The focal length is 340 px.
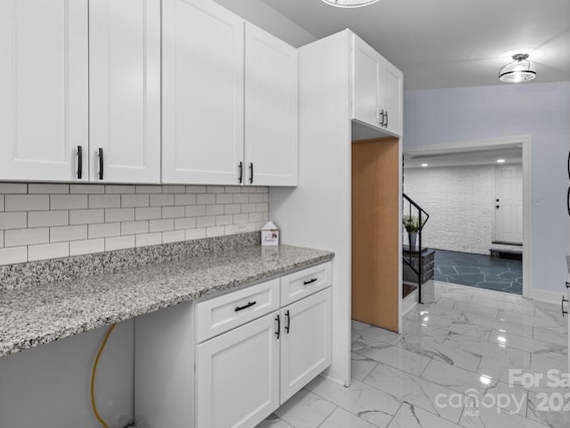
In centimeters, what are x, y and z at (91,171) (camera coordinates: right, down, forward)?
(-80, -17, 140)

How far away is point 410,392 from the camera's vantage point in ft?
7.30

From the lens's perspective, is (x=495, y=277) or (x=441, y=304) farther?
(x=495, y=277)

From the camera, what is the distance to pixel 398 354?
8.98 ft

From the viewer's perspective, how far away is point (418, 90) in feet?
15.9

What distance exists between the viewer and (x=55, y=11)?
1296 mm

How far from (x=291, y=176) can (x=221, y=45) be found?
0.94 meters

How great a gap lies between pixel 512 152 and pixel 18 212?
7.12m

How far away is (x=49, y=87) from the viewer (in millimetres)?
1289

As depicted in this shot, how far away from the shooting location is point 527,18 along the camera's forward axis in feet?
8.57

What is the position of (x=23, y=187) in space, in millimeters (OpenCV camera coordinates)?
(-1157, -115, 1511)

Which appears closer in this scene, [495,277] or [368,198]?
[368,198]

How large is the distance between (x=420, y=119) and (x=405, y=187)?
4.67m

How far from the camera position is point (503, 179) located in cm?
796

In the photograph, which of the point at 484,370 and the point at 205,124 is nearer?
the point at 205,124

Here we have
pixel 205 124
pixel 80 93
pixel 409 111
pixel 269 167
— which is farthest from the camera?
pixel 409 111

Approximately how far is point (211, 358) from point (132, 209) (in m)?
0.92

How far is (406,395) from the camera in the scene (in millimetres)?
2192

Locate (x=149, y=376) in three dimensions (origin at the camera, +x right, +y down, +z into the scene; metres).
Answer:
(-0.69, 0.83, 1.74)

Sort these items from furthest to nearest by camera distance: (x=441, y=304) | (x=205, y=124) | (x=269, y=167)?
(x=441, y=304) > (x=269, y=167) > (x=205, y=124)

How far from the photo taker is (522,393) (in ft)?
7.21

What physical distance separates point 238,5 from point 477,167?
768 cm

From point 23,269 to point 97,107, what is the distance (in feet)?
2.52
